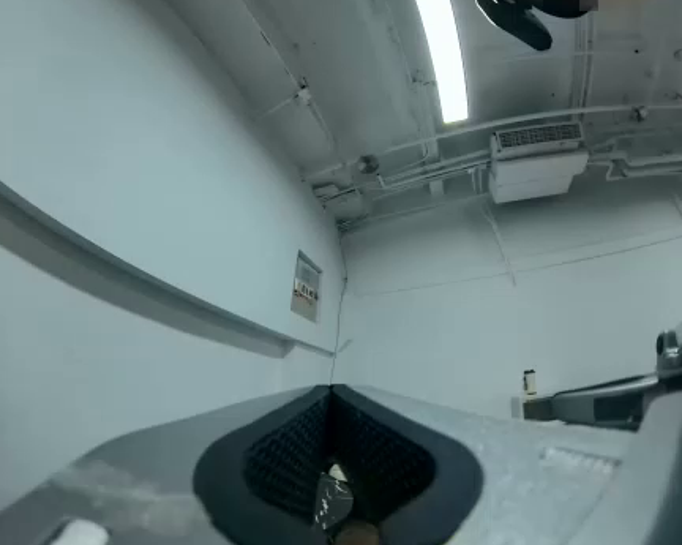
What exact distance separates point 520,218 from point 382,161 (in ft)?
5.323

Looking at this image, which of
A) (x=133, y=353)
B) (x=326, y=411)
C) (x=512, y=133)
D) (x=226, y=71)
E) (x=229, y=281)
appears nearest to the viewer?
(x=326, y=411)

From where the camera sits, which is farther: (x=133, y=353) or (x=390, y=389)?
(x=390, y=389)

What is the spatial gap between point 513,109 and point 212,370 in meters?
3.269

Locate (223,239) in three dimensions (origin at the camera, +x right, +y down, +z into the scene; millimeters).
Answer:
(-677, -190, 1264)

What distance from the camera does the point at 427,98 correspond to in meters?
1.642

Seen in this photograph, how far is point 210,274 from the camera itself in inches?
45.32

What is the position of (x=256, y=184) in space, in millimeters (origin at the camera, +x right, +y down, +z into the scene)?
(-617, -653, 1611)

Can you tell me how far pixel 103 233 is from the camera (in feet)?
2.162

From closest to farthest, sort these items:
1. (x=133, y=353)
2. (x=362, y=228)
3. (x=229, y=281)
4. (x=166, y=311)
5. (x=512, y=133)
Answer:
(x=133, y=353) → (x=166, y=311) → (x=229, y=281) → (x=512, y=133) → (x=362, y=228)

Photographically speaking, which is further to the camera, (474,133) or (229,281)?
(474,133)

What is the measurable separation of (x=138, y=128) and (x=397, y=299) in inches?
96.88

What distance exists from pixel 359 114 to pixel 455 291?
193.2 centimetres

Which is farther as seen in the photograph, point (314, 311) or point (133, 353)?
point (314, 311)

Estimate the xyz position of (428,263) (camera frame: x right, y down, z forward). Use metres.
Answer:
(0.943, -0.098, 2.491)

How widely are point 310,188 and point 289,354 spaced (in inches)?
66.21

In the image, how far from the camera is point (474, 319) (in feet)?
6.732

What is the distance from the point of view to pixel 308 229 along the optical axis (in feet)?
7.444

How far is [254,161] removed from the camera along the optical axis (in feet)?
5.319

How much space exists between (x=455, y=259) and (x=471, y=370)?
3.620 ft

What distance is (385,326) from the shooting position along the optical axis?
2.371 metres

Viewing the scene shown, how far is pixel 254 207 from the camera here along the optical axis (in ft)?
5.120

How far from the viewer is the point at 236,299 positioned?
129.4cm
